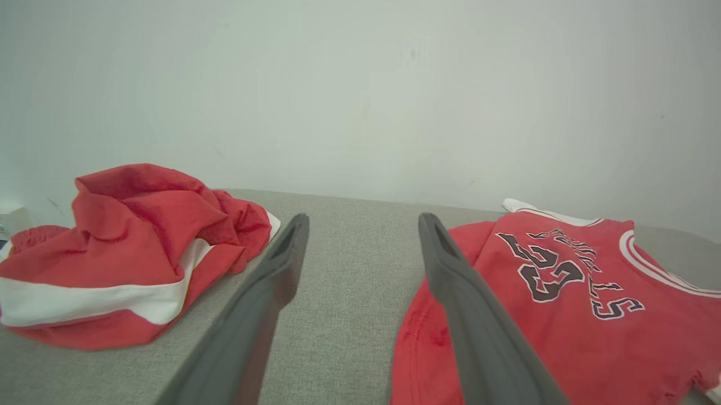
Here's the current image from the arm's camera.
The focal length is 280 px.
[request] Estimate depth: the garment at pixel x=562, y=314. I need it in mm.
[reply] 238 mm
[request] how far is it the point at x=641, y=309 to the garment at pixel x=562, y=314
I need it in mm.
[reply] 103 mm
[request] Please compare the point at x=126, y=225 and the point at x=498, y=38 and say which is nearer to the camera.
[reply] the point at x=126, y=225
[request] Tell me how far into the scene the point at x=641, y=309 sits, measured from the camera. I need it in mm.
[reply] 258 mm
